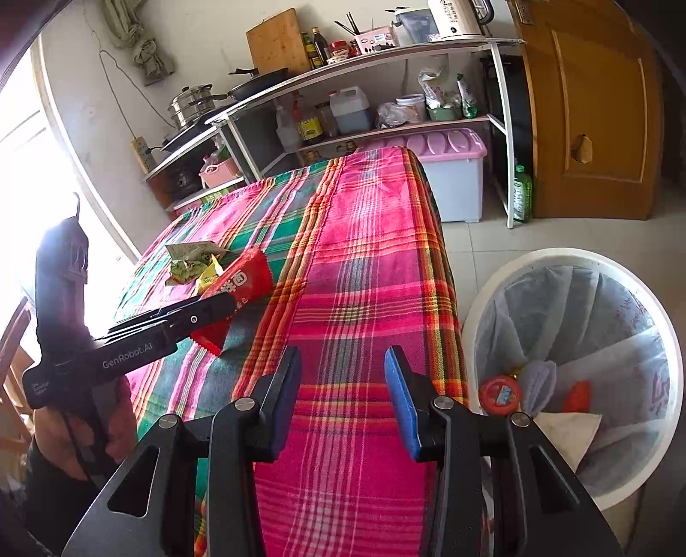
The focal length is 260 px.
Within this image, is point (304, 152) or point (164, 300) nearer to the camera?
point (164, 300)

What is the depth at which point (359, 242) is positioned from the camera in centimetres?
24.2

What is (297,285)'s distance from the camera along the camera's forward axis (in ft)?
0.735

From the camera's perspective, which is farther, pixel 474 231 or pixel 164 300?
pixel 474 231

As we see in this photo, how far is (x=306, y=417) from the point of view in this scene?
5.47 inches

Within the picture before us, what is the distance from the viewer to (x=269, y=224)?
33.4cm

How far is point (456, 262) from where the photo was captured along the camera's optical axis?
874 millimetres

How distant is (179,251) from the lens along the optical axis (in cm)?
29.4

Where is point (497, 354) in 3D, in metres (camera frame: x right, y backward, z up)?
(0.177, -0.256, -0.075)

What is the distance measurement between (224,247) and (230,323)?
0.161 meters

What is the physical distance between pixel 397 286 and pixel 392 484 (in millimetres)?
131

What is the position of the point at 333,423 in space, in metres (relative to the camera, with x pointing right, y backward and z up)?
(-0.004, -0.132, -0.074)

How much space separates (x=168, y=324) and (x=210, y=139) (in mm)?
1296

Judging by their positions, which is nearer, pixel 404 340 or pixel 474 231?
pixel 404 340

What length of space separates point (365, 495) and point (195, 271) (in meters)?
0.293

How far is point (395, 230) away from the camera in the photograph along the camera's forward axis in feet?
0.770

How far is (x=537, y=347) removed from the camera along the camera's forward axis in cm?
27.3
